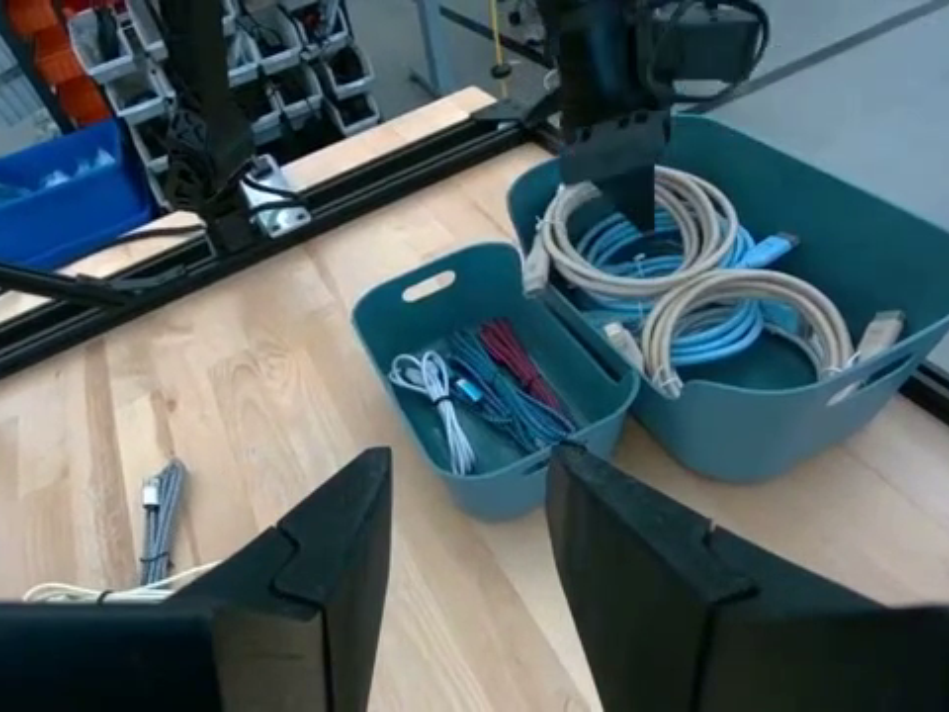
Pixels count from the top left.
Q1. how much to nudge the hand left or right for the smaller teal bin at (505, 491)
No need to be exact. Tell me briefly.
A1. It comes to 5 cm to the right.

Q2. Approach-axis distance from fingertips to the smaller teal bin at (505, 491), please. No need to be exact. Tell me briefly.
A2. Roughly 25 cm ahead of the tips.

